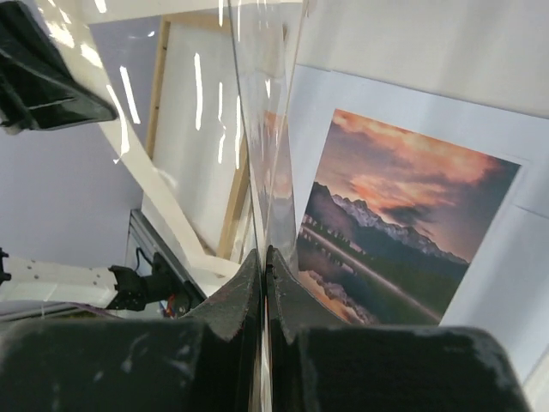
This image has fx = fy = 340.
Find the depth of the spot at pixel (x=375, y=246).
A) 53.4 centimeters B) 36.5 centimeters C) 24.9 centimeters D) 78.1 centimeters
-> B)
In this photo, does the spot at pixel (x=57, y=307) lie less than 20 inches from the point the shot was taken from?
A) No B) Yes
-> A)
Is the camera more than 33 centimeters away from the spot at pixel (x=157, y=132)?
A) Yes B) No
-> A)
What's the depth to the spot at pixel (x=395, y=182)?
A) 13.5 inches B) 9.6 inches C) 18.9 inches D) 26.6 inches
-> A)
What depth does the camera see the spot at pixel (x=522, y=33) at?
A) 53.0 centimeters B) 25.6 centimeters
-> B)
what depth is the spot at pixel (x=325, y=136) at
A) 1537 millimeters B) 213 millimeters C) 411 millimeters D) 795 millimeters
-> C)
